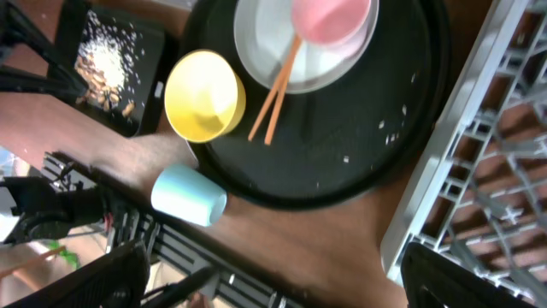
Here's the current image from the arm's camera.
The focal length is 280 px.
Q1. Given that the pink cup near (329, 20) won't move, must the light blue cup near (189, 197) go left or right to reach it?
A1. right

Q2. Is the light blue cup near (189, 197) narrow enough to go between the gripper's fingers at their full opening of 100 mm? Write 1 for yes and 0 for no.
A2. 1

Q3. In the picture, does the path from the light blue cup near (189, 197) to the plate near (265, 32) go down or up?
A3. up

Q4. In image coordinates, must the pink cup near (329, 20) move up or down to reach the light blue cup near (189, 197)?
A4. down

